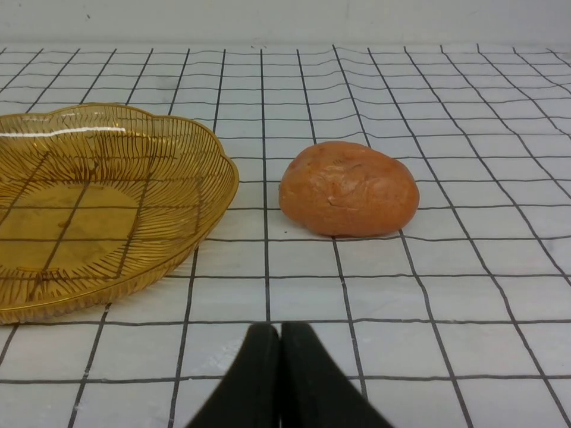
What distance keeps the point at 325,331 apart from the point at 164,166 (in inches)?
8.48

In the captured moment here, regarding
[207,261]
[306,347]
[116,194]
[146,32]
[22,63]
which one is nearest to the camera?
[306,347]

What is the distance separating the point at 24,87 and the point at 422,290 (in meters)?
0.495

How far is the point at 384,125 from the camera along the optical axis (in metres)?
0.537

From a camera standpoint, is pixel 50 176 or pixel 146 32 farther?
pixel 146 32

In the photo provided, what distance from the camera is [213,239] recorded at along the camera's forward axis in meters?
0.376

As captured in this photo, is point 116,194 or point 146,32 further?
point 146,32

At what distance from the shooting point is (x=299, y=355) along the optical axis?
9.8cm

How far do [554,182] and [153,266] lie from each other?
13.26 inches

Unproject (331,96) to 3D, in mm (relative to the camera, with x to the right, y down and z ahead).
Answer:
(50, -129, 596)

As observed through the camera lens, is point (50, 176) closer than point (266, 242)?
No

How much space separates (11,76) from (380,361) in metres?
0.553

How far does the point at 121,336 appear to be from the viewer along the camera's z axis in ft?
0.983

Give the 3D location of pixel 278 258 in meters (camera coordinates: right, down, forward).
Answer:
(-0.005, 0.030, 0.362)

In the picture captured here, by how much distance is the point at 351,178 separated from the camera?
0.350 meters

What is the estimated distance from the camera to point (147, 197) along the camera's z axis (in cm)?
41.6

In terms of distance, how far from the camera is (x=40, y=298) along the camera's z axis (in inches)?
12.59

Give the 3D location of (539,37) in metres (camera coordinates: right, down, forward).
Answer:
(0.337, -0.234, 0.739)

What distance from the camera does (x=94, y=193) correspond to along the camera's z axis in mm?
419

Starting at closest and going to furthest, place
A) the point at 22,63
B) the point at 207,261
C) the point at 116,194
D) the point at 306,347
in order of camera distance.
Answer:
1. the point at 306,347
2. the point at 207,261
3. the point at 116,194
4. the point at 22,63

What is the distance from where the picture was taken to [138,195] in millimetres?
419

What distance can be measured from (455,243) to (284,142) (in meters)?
0.192

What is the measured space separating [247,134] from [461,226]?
219 mm
